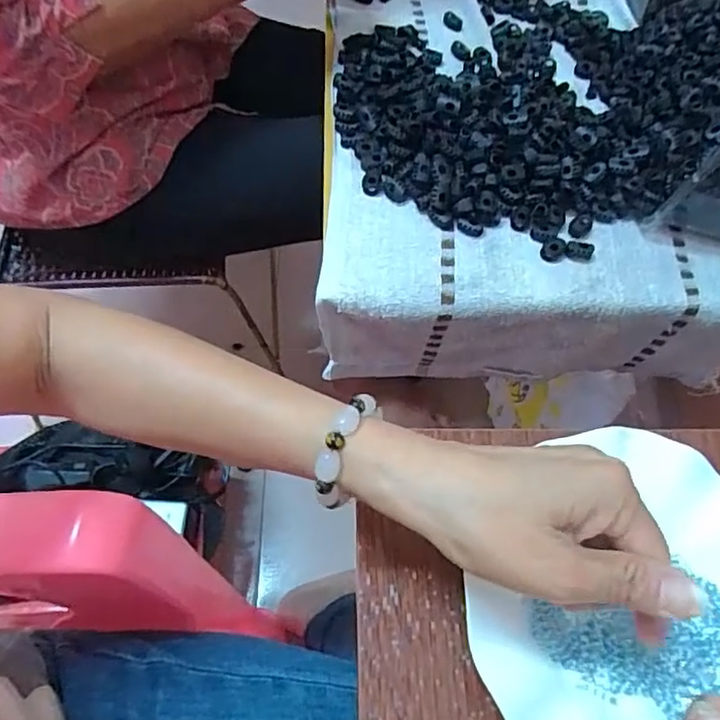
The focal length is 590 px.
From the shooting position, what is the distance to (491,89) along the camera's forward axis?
509 millimetres

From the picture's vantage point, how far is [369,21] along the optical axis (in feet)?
1.932

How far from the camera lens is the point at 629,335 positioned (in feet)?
1.595

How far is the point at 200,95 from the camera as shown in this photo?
61.8cm

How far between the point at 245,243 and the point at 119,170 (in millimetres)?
138

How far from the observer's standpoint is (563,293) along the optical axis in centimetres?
44.7

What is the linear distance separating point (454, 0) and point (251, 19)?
0.228 meters

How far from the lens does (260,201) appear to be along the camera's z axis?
59.0 centimetres

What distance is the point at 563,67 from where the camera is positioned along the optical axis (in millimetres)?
568

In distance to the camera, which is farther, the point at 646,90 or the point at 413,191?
the point at 646,90

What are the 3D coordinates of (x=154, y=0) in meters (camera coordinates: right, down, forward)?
(-0.151, -0.267, 0.445)

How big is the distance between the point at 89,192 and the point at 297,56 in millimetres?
302

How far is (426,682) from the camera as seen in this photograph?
0.300 meters

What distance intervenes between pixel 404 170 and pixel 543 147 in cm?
12.0

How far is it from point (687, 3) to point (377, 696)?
668 millimetres

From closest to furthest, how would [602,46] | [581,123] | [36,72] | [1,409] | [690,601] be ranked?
[690,601]
[1,409]
[36,72]
[581,123]
[602,46]

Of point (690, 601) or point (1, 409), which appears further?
point (1, 409)

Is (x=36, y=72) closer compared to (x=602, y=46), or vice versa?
(x=36, y=72)

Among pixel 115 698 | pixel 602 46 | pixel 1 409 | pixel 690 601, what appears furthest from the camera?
pixel 602 46

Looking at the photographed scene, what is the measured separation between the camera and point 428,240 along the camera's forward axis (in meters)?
0.469

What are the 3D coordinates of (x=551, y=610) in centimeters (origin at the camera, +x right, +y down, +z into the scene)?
(10.1, 13.2, 30.2)

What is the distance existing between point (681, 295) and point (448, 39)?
1.126 feet

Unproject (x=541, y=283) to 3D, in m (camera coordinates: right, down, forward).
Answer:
(0.143, -0.061, 0.453)
